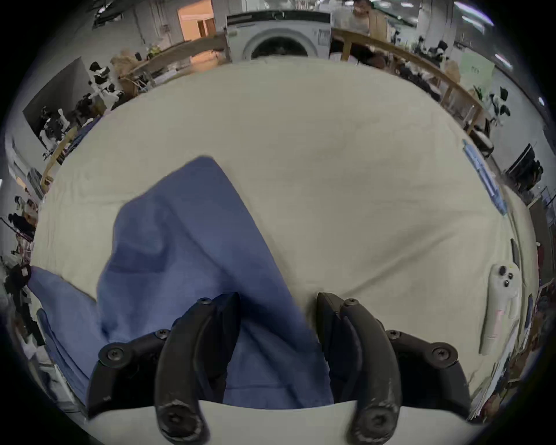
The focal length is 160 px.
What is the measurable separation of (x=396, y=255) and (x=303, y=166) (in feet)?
0.371

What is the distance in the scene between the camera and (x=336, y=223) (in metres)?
0.123

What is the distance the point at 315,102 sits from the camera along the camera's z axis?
20.4 centimetres

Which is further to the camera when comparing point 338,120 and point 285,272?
point 338,120

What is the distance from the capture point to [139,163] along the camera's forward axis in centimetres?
17.0

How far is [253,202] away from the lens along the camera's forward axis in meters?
0.132

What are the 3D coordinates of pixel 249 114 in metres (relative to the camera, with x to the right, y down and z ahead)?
(-0.039, -0.148, 0.194)

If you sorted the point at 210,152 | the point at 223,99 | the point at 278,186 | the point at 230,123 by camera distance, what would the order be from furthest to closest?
the point at 223,99 → the point at 230,123 → the point at 210,152 → the point at 278,186

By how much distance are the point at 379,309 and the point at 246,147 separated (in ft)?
0.629

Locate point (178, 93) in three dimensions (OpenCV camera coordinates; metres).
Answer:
(-0.262, -0.341, 0.291)

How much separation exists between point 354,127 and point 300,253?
0.178m

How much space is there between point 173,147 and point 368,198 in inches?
9.31

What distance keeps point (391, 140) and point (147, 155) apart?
0.339 meters

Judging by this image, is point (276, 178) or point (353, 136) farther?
point (353, 136)

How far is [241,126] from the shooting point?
181mm

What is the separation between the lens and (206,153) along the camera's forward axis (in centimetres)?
16.2

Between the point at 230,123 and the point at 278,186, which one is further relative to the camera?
the point at 230,123

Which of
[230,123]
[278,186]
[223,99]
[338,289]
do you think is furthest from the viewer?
[223,99]

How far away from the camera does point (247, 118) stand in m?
0.189

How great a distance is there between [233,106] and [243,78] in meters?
0.162

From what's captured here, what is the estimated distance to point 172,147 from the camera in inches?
6.90

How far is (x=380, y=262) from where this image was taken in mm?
108

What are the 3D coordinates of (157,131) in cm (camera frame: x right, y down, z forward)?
(-20.6, -15.7, 20.4)
